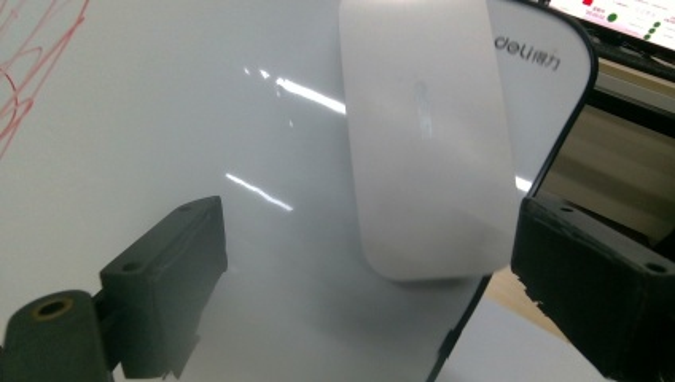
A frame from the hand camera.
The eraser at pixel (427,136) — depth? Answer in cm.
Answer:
14.9
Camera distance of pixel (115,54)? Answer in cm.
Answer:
20.8
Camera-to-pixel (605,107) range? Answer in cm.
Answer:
83.5
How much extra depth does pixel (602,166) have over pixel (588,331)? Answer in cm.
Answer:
115.6
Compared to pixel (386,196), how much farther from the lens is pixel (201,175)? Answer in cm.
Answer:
3.5
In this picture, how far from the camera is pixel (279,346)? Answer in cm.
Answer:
16.6
